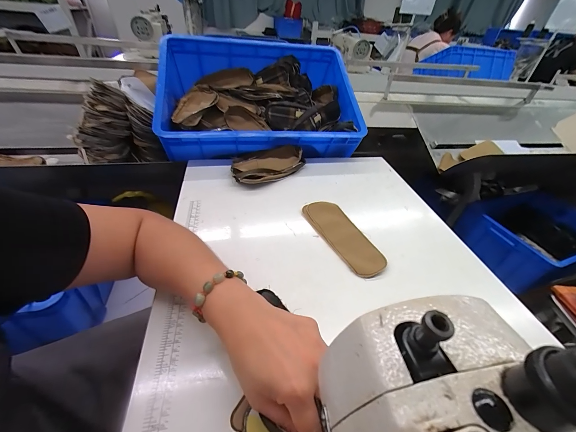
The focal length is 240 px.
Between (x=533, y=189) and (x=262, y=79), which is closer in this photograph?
(x=262, y=79)

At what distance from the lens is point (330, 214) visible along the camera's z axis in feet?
1.628

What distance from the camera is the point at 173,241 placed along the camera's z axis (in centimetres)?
30.9

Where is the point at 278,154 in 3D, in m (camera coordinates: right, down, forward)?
(-0.024, -0.156, 0.621)

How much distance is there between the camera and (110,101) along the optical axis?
0.550 meters

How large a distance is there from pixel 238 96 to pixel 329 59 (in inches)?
12.16

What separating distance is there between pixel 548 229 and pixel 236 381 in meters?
1.449

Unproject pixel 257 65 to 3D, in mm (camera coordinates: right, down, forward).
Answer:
(-95, -469, 760)

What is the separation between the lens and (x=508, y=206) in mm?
1162

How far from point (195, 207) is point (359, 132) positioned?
0.446m

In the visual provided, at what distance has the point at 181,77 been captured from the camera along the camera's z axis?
2.501 feet

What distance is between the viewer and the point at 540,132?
1.112m

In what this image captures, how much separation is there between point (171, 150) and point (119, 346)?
1.358 ft

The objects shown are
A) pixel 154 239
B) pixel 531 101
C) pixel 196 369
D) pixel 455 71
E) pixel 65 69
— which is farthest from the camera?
pixel 455 71

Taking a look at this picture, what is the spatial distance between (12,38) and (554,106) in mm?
2288

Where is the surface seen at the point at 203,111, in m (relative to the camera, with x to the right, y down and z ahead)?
(-0.227, -0.280, 0.652)

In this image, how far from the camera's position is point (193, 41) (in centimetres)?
67.8

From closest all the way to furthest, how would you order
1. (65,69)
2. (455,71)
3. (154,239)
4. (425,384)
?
(425,384)
(154,239)
(65,69)
(455,71)

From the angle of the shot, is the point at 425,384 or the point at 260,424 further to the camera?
the point at 260,424

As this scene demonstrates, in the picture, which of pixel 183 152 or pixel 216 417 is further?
pixel 183 152

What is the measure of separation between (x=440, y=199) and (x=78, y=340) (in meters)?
1.373

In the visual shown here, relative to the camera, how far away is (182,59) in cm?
70.3

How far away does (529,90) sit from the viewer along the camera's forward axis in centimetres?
109.5
